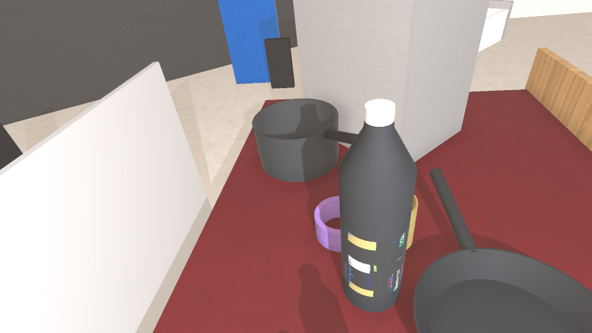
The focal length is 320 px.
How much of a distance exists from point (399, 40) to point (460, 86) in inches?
10.06

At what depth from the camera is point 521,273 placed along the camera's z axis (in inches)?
18.65

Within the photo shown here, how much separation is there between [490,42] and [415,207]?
0.510m

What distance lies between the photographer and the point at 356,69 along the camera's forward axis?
26.95 inches

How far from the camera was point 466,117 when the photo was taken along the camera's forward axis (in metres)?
0.886

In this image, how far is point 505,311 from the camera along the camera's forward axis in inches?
17.74

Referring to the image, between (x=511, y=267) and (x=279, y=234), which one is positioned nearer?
(x=511, y=267)

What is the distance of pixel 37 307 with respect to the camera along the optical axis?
67.5 cm

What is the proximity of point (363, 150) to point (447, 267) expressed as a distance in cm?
27.4

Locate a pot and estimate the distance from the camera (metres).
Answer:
(300, 151), 0.685 metres

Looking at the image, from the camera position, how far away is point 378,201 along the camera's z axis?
0.345 meters

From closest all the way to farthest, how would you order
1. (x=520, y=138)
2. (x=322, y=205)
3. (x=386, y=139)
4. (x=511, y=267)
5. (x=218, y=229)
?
(x=386, y=139) → (x=511, y=267) → (x=322, y=205) → (x=218, y=229) → (x=520, y=138)

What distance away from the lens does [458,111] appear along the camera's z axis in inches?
30.75

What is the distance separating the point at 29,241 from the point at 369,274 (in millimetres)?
683

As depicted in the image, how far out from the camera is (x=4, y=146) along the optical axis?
1.591 m

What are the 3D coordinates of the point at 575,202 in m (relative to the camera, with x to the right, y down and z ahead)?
(0.519, 0.067, 0.601)

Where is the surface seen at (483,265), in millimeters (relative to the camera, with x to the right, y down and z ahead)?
(284, 150, 491)

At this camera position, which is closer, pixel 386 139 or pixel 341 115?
pixel 386 139

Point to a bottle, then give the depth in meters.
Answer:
(375, 209), 0.352 meters
